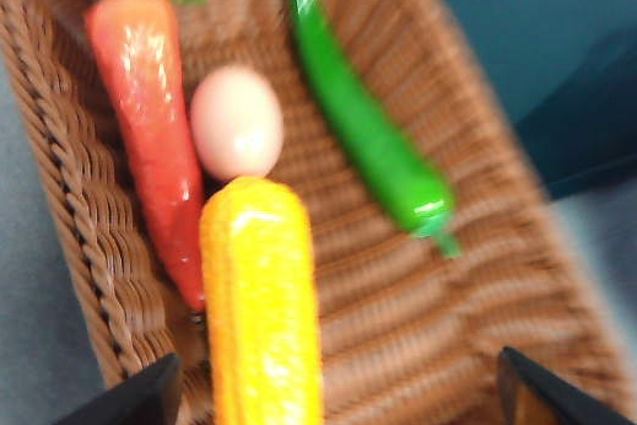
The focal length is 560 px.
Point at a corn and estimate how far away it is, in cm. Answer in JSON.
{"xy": [257, 249], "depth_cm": 22.6}
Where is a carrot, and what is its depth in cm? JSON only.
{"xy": [131, 22], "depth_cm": 23.4}
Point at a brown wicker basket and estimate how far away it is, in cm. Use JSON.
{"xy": [415, 322], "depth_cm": 28.2}
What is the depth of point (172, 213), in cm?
24.4
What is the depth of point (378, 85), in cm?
31.0
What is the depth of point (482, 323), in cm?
28.0
